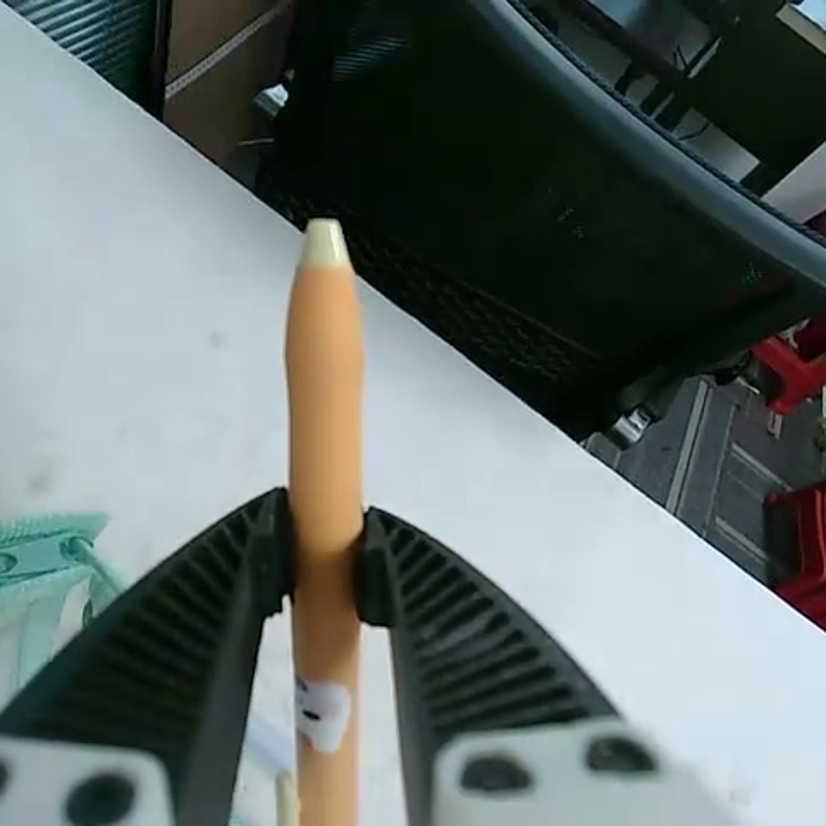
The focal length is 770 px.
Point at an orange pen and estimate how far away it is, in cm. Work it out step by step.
Pixel: (326, 379)
Edge pixels: (293, 522), (362, 522)
Apparent size = 362 - 293 = 69 px
Real size ~ 1.2 cm
Distance = focal length * real size / apparent size = 770 * 1.2 / 69 = 13.4 cm
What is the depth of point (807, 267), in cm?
45.0
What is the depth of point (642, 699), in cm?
46.3
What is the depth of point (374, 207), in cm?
71.8
